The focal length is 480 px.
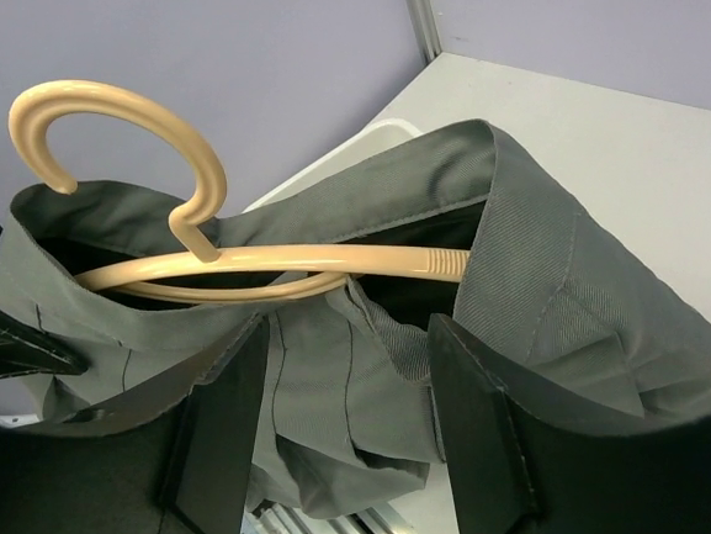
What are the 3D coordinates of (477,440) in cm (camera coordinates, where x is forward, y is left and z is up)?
(9.3, -2.4, -3.4)

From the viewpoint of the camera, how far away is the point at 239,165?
819mm

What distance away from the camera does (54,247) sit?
0.828 ft

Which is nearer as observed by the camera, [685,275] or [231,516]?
[231,516]

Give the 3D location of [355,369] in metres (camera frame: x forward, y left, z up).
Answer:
(0.238, 0.000, -0.050)

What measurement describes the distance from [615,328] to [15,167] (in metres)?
0.686

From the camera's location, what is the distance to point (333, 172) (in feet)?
2.221

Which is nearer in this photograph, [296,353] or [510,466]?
[510,466]

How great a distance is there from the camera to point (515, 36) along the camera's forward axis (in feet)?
2.718

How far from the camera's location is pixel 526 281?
0.556ft

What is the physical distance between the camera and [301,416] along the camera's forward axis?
0.256m

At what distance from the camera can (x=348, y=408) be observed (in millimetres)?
244

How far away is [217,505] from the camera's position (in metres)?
0.096

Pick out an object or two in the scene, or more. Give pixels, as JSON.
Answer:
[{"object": "smooth beige hanger", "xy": [261, 260]}]

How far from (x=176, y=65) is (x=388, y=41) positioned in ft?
1.392

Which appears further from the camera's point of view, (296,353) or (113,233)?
(113,233)

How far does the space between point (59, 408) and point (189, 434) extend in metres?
0.290

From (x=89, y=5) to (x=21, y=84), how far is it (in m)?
0.125
